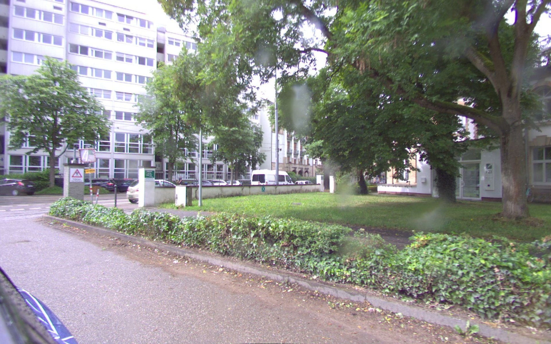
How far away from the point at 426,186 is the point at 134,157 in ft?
124

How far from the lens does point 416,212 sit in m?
9.07

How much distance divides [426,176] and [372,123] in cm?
1218

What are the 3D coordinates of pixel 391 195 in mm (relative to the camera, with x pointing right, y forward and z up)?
(8922, 21301, -1750)

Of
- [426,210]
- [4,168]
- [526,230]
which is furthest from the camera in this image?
[4,168]

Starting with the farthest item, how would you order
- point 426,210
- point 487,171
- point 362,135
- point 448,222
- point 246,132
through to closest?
point 246,132 → point 487,171 → point 362,135 → point 426,210 → point 448,222

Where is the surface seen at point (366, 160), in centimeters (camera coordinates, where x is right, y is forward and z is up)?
(388, 1159, 43)

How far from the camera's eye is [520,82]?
706 cm

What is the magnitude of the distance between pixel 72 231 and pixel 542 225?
37.0 ft

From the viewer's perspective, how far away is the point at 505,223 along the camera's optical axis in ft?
22.2

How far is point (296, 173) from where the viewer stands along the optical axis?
2800 inches

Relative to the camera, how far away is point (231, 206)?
12.1 meters

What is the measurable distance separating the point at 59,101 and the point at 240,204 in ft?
72.9

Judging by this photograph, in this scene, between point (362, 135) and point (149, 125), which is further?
point (149, 125)

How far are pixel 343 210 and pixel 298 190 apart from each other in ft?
47.9

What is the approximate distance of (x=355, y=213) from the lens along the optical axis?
30.5 ft

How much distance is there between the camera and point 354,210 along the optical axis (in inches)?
399

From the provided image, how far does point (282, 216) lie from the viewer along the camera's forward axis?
9.11 metres

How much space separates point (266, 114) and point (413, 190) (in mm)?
48200

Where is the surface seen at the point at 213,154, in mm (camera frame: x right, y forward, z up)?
(-9384, 46713, 2639)

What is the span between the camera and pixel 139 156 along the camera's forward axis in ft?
139

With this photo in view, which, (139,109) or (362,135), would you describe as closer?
(362,135)

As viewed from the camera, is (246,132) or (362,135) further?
(246,132)
